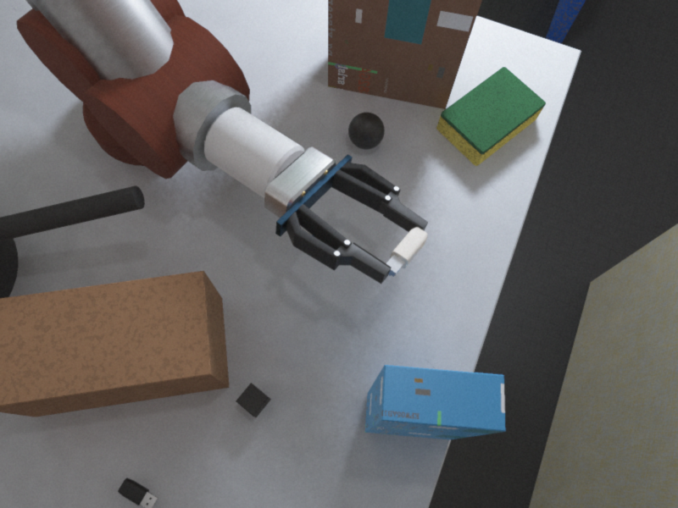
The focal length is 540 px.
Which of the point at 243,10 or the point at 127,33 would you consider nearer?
the point at 127,33

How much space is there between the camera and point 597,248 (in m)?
1.312

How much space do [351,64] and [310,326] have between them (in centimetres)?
31.0

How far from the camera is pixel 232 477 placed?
0.520m

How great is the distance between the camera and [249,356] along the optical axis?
56.1cm

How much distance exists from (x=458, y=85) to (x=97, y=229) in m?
0.470

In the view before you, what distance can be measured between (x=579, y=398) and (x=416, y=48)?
811mm

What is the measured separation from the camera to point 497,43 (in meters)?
0.713

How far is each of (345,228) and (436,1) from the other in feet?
0.821

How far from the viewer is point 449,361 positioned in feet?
1.847

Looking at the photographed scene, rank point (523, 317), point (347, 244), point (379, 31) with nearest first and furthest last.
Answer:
point (347, 244)
point (379, 31)
point (523, 317)

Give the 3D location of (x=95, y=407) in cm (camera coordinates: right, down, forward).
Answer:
(-24.3, 15.3, 53.8)

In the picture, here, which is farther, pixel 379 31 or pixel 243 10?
pixel 243 10

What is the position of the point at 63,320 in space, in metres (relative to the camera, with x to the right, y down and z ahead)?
(-0.244, 0.059, 0.477)

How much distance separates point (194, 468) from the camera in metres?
0.522

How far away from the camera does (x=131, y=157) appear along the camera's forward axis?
61.6 centimetres

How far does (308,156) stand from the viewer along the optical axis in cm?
49.6
